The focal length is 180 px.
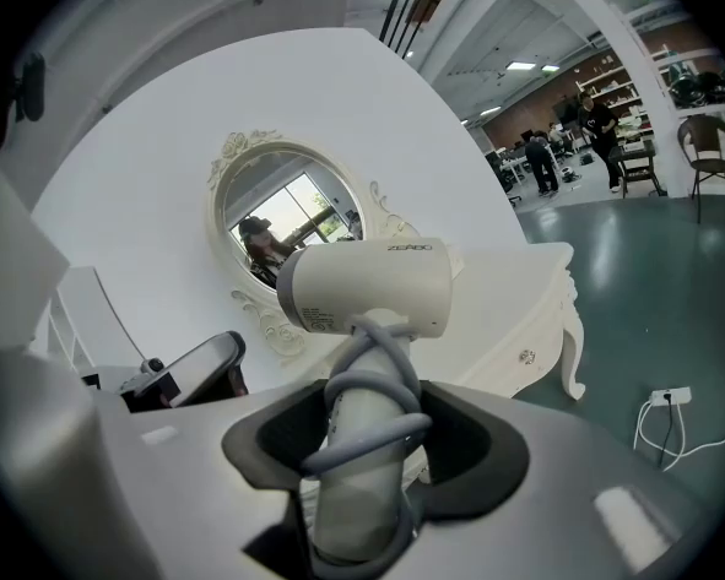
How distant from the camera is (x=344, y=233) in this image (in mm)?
620

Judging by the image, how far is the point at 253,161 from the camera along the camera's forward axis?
0.513 meters

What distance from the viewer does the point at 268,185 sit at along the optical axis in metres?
0.548

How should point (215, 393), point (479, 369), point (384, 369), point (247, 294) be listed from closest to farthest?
1. point (384, 369)
2. point (215, 393)
3. point (479, 369)
4. point (247, 294)

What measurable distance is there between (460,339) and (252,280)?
618mm

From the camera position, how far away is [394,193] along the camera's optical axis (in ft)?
1.926

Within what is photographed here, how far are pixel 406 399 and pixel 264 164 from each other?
74.6 cm

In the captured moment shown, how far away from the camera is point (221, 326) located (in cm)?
56.7

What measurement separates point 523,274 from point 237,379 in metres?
0.539

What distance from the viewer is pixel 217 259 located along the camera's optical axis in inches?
20.47

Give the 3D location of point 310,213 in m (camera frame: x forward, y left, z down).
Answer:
(0.593, 0.176, -0.257)

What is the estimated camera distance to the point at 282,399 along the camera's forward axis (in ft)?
0.222

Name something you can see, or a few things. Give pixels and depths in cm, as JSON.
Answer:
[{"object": "dressing table", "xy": [536, 305], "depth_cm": 26.0}, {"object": "hair dryer", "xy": [367, 291], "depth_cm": 10.1}]

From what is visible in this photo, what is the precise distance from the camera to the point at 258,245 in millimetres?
571

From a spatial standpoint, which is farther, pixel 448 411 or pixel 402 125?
pixel 402 125

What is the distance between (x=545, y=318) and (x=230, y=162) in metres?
0.949

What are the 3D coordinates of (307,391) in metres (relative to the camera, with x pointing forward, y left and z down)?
(0.078, 0.026, 0.047)

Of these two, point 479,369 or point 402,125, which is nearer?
point 479,369
